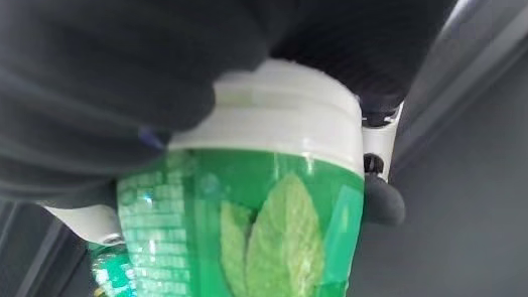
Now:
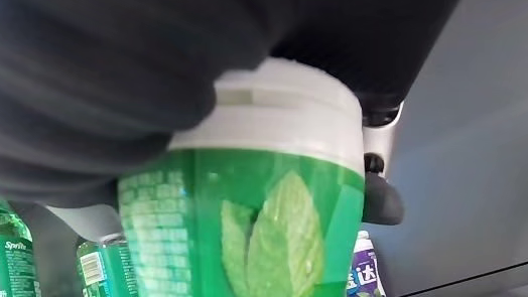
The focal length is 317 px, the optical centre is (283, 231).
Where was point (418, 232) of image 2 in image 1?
hidden
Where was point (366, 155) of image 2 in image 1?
on the gripper
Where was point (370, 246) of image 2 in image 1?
hidden
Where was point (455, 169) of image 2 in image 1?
hidden
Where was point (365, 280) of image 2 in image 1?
hidden
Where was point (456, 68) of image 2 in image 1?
hidden
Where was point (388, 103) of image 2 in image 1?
on the gripper
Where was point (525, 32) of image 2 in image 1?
hidden
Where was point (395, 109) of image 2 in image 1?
on the gripper
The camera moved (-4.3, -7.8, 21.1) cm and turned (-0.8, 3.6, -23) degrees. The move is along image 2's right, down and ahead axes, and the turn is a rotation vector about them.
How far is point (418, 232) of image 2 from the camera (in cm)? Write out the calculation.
Same point in image 1: hidden, so can't triangulate
Depth ~ 30.9 cm
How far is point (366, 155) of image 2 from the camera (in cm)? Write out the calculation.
Same point in image 1: it moves with the camera, so can't triangulate
Depth ~ 11.0 cm
